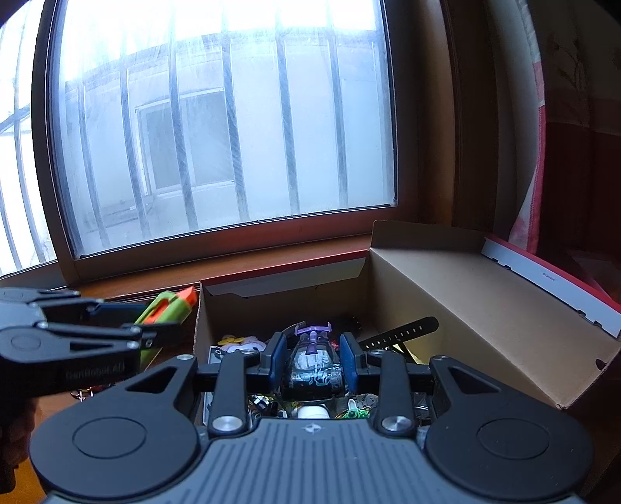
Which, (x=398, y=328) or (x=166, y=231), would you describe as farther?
(x=166, y=231)

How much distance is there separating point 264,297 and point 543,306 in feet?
1.233

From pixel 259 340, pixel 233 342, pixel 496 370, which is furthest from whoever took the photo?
pixel 259 340

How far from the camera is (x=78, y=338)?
0.111 metres

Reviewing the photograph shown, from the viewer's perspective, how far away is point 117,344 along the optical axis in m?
0.122

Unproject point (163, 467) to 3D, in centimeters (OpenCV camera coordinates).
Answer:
(-2.8, 3.6, 3.9)

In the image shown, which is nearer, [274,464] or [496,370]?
[274,464]

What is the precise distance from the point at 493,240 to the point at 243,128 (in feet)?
1.784

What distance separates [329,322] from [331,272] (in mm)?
79

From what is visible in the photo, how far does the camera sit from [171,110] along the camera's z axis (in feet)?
1.608

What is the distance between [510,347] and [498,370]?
2.3cm

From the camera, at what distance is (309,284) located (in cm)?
40.2

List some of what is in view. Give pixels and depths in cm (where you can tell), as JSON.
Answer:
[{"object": "box lid", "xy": [543, 279], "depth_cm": 34.0}, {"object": "purple spoiler", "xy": [313, 329]}, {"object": "barred window", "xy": [225, 127]}, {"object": "red curtain", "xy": [574, 154]}, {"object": "black watch strap", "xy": [399, 333], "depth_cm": 29.5}, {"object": "wooden sill", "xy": [217, 264], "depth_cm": 46.7}]

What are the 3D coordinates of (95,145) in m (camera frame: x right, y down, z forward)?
(-0.487, -0.280, 0.462)

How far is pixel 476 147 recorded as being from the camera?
411 mm

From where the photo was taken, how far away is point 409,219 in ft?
1.813

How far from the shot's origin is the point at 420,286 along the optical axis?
303mm

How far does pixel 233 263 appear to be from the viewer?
462 mm
